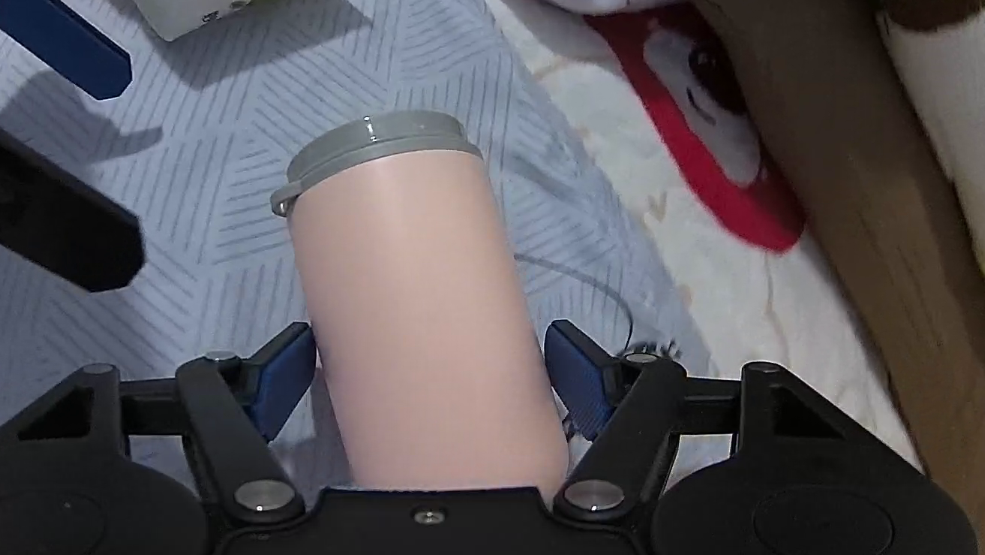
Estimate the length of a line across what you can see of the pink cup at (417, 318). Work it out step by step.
Real span ≈ 5.0 cm
Endpoints: (318, 348), (521, 289)
Span in the image = √((521 - 318)² + (348 - 289)²) = 211 px
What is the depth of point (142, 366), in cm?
15.6
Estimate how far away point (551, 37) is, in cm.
28.2
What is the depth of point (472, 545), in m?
0.050
